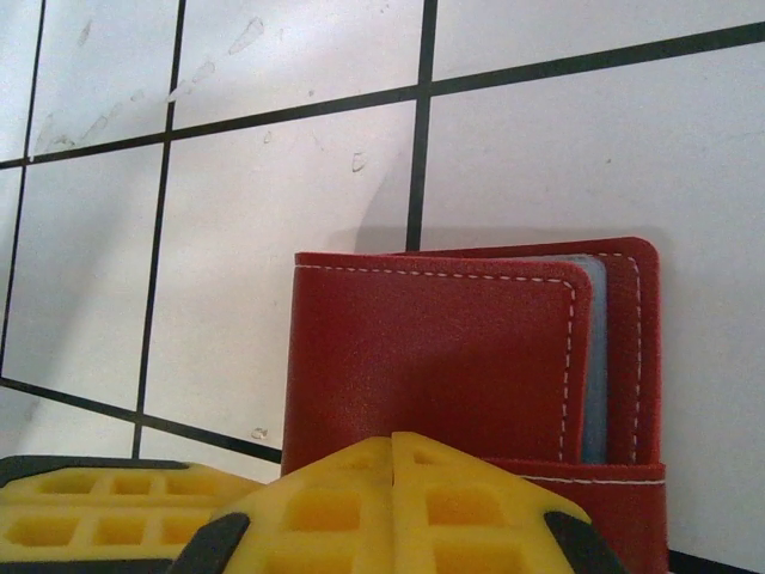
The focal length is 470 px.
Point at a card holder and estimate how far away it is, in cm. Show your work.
Pixel: (436, 353)
Opposite edges: (285, 415), (659, 405)
Span in pixels = √((659 − 285)² + (415 − 405)²) = 374 px
True span ≈ 7.6 cm
Depth = focal length × true span / span in pixels = 470 × 7.6 / 374 = 9.6 cm
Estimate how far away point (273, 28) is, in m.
0.142
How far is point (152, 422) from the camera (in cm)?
15.3
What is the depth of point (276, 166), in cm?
13.7
